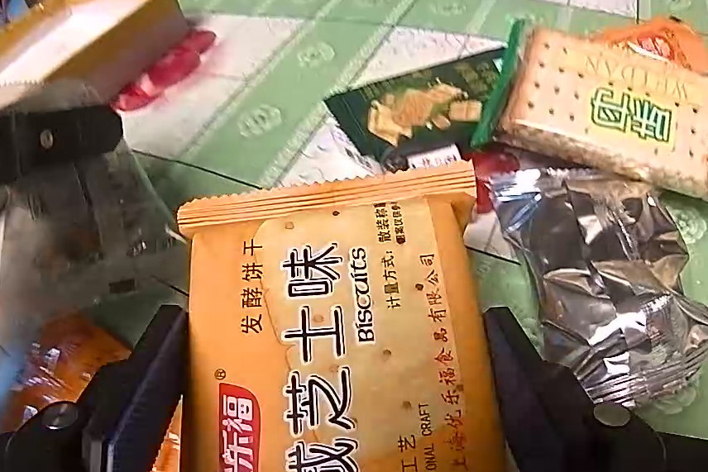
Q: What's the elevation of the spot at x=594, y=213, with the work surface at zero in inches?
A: 0.9 inches
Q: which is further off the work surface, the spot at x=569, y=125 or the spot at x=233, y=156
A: the spot at x=569, y=125
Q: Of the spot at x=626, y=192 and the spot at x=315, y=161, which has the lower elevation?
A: the spot at x=315, y=161
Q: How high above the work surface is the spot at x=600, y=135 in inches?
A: 1.4 inches
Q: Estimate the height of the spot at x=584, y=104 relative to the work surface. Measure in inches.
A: 1.6 inches
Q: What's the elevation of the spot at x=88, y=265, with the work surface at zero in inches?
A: 1.3 inches
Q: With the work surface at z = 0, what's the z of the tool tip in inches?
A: 1.6 inches
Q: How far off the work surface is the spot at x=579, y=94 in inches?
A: 1.6 inches
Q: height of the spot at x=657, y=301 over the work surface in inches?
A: 1.2 inches
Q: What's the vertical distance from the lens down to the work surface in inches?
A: 6.2 inches
